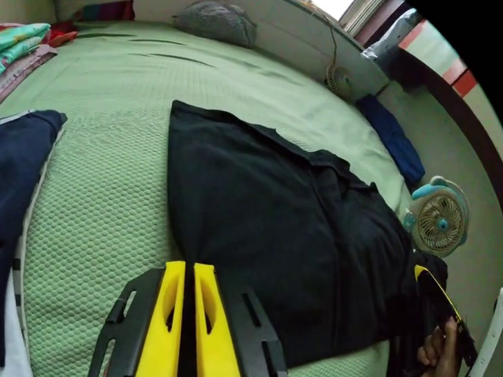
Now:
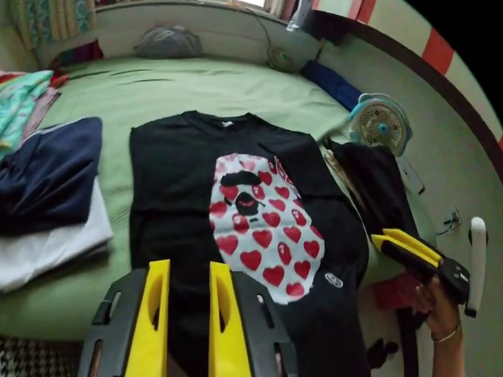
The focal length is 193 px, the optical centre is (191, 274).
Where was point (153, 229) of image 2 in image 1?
out of view
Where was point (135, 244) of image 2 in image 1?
out of view
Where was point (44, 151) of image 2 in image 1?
out of view
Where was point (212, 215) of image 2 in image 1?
out of view
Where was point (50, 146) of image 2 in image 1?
out of view
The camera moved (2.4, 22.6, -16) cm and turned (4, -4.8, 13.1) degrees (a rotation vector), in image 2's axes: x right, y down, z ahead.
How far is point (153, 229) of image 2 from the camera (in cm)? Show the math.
Same point in image 1: out of view, so can't triangulate
Estimated depth ≈ 30.9 cm
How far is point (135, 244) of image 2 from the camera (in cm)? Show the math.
Same point in image 1: out of view, so can't triangulate
Estimated depth ≈ 29.7 cm
